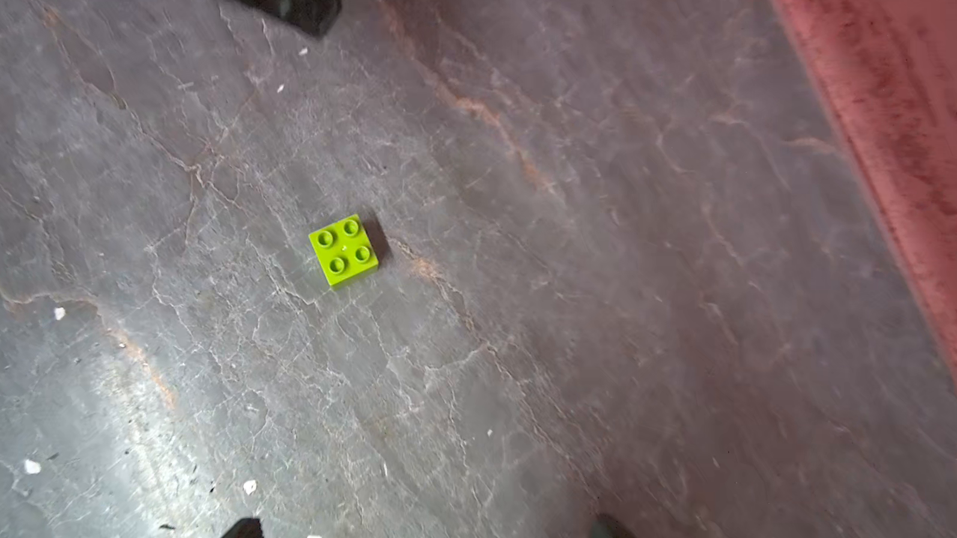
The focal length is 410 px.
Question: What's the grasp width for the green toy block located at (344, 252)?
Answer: 31 mm

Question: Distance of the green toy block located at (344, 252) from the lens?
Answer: 241 mm

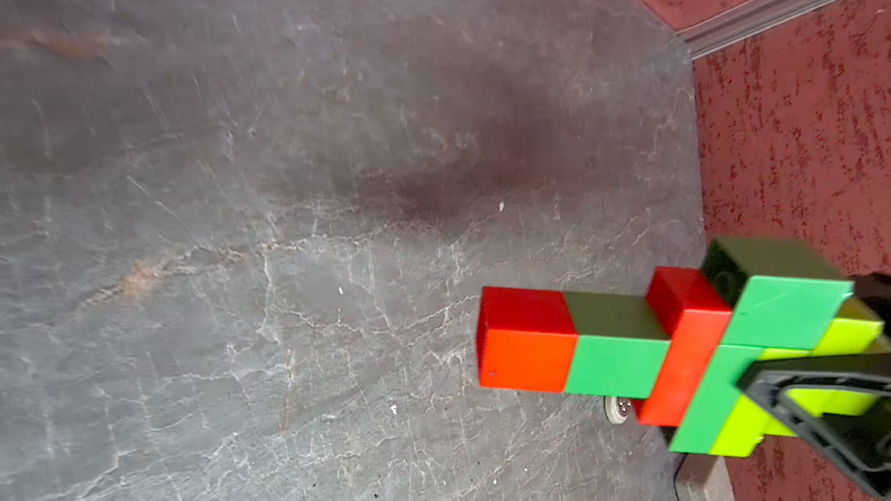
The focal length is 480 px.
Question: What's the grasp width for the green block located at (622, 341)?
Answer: 38 mm

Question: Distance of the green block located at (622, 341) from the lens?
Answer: 203 mm

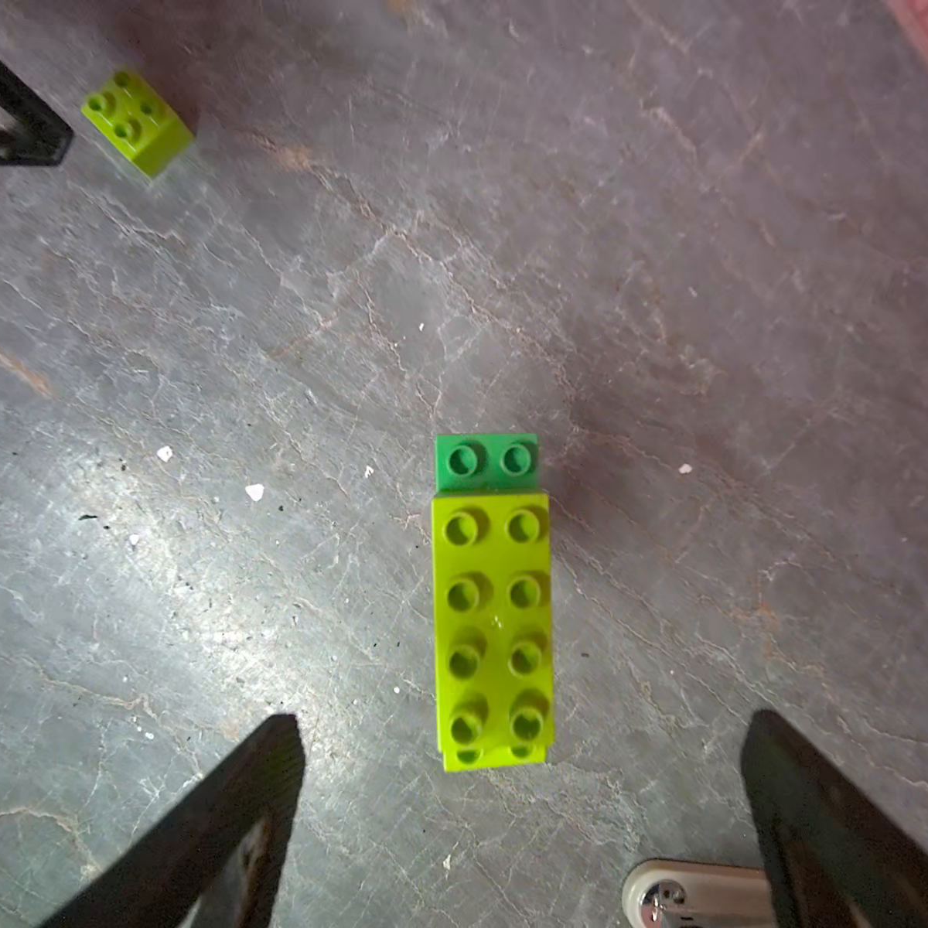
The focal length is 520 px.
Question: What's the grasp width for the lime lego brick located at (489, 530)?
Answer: 31 mm

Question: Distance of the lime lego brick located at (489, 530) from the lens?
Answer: 138 mm

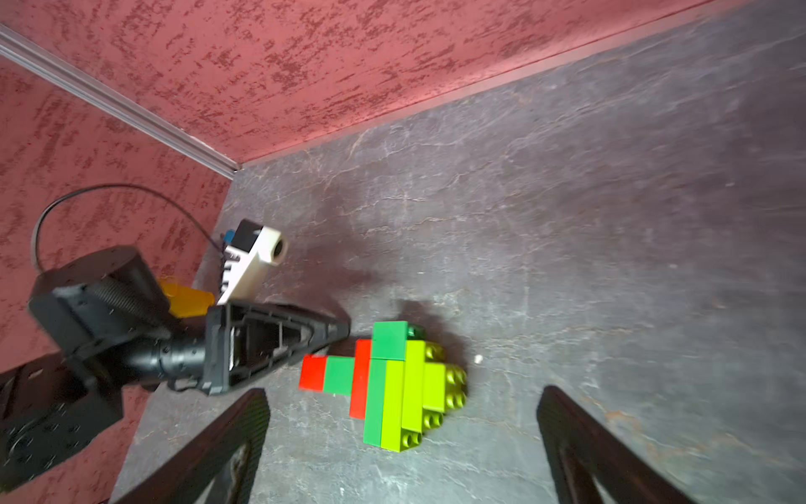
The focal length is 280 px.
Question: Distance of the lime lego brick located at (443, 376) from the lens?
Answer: 222 mm

